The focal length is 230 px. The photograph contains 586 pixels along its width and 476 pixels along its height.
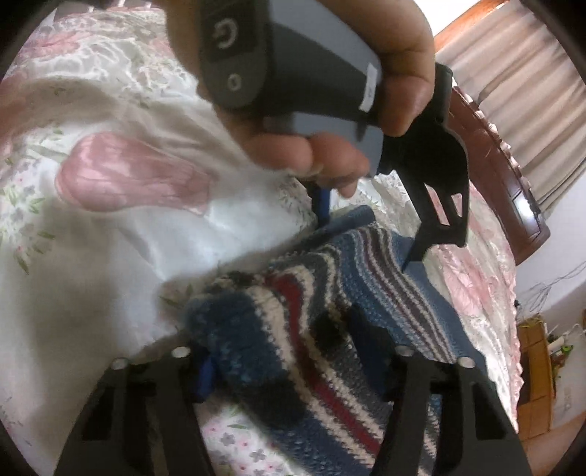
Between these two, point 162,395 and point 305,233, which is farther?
point 305,233

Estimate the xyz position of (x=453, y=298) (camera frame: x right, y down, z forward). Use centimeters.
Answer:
(27.4, 8.4, 30.6)

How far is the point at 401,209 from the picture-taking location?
33.7 cm

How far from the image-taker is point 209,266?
0.115 metres

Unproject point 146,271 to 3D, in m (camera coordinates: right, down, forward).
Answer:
(-0.070, 0.010, 0.091)

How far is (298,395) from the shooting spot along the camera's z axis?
99 mm

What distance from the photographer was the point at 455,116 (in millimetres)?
1052

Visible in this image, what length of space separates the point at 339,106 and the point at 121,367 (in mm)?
122

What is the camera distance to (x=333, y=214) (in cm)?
23.4

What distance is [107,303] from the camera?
7.1 cm

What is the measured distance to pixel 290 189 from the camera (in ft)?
0.643

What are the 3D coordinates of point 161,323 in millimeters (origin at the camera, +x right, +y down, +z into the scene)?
(-58, 33, 84)

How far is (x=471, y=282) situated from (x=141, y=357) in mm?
580

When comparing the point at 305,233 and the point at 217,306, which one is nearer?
the point at 217,306

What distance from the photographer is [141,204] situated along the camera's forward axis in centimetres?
10.2

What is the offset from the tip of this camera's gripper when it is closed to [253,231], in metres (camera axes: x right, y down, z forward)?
(-0.027, -0.049, 0.019)

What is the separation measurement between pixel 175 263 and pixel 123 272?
28 millimetres

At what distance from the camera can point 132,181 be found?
0.339 feet

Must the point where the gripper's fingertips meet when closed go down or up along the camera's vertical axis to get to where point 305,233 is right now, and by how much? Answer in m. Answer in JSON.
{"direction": "up", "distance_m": 0.050}

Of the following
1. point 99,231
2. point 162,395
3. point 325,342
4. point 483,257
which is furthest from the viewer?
point 483,257

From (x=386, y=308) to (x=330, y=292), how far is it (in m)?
0.064

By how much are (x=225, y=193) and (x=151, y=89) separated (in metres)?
0.144

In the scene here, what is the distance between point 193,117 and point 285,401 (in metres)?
0.218

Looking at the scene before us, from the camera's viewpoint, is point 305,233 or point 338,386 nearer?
point 338,386

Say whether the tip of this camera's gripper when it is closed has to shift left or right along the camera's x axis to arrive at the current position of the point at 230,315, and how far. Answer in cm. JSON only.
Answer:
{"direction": "left", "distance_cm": 2.7}

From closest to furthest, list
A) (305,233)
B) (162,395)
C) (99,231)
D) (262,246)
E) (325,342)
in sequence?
(162,395), (99,231), (325,342), (262,246), (305,233)

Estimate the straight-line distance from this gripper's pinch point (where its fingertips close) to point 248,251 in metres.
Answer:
0.046
